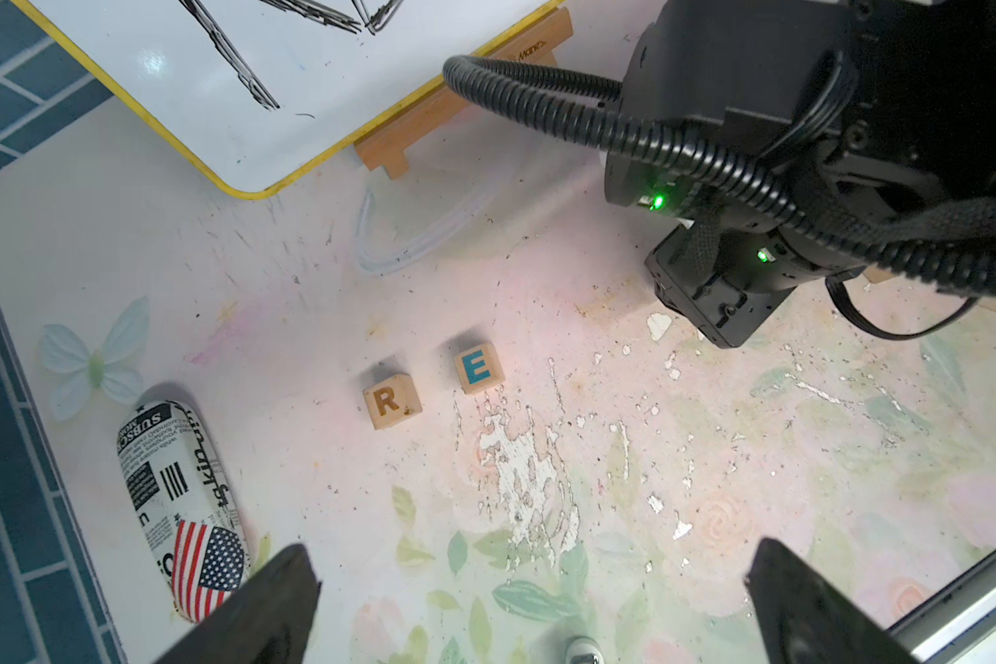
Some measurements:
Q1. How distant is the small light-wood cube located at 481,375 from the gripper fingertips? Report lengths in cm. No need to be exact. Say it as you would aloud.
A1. Twenty-four centimetres.

